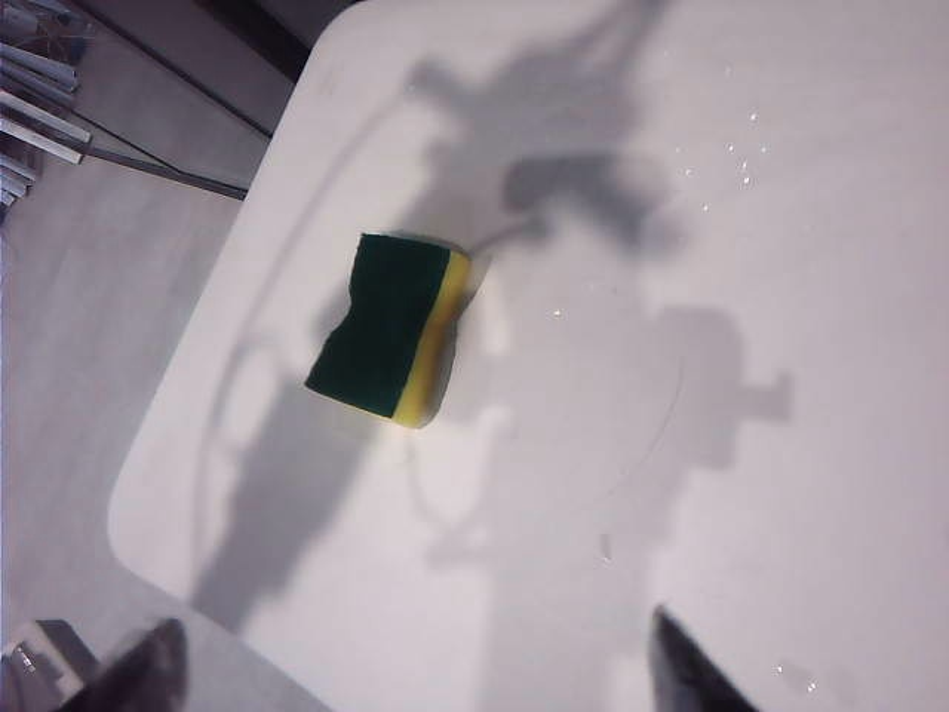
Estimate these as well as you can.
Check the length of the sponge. approx. 10.6 cm
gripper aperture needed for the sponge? approx. 7.1 cm
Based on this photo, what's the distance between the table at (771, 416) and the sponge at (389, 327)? approx. 20.8 cm
